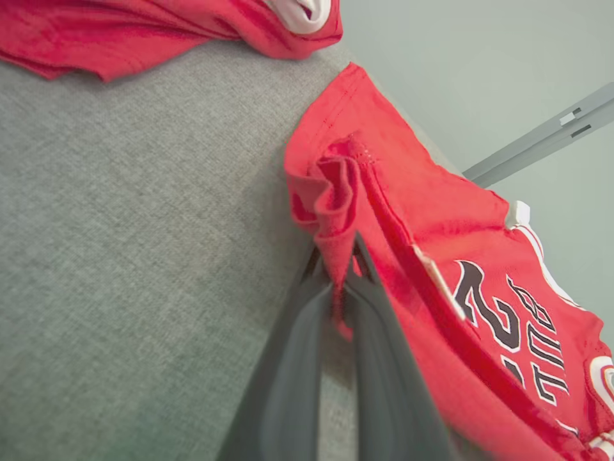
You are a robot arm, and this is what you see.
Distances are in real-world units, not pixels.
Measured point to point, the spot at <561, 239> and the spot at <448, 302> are 29.6 in apart.
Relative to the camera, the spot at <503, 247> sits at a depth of 10.7 in.
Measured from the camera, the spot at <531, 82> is 20.1 in away.
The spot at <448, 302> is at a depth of 6.0 in.
